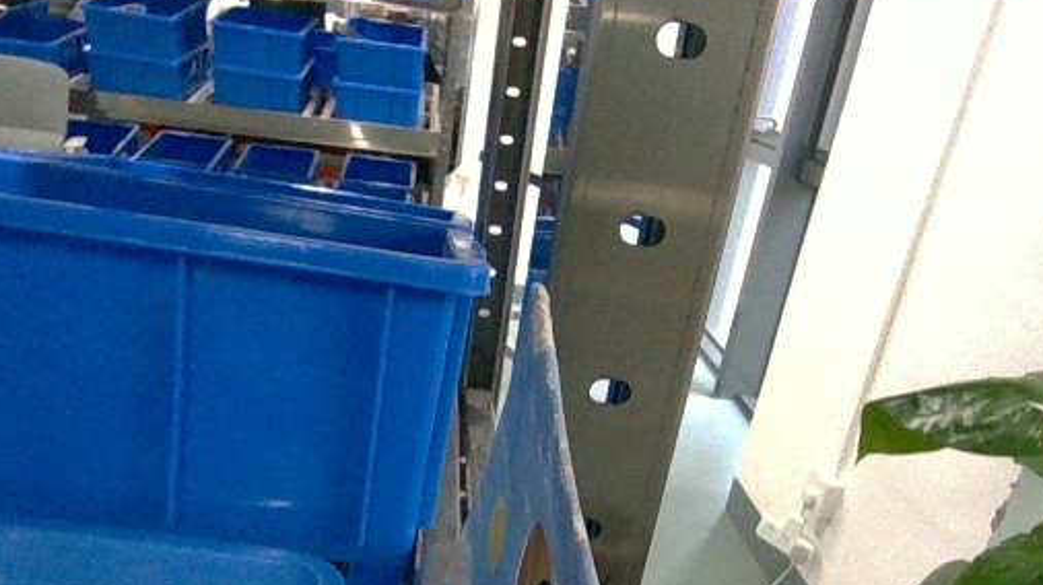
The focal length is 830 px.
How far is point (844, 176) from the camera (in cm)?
167.2
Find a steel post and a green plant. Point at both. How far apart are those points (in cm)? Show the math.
Steel post: at (677, 213), depth ≈ 23.9 cm
Green plant: at (996, 583), depth ≈ 88.8 cm
Gap in the image plane ≈ 54.3 cm
Depth gap = 88.8 - 23.9 = 64.9 cm
Distance = sqrt(gap in the image plane^2 + depth gap^2) = sqrt(54.3^2 + 64.9^2) = 84.6 cm
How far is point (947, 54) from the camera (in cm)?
136.9
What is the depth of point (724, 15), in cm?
22.2
